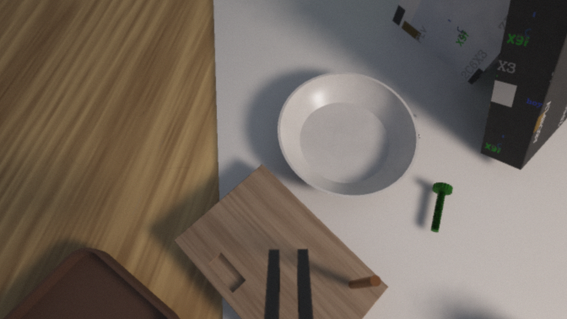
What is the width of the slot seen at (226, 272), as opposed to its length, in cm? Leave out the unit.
1.1
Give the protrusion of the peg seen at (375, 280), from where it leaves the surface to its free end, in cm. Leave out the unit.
5.6
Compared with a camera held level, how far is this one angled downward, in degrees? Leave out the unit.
66
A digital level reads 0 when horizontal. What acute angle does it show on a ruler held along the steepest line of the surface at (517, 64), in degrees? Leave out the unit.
90
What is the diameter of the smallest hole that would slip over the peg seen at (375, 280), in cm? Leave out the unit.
0.5
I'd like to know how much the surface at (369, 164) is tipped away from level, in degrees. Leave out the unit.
0
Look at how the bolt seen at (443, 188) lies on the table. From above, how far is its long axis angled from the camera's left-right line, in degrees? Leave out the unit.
69
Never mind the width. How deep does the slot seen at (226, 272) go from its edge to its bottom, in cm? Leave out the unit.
0.3
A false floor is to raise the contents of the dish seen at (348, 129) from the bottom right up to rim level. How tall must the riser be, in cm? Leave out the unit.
1.8
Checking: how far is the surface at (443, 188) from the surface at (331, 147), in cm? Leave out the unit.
9.2
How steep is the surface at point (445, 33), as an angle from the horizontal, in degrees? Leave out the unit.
90
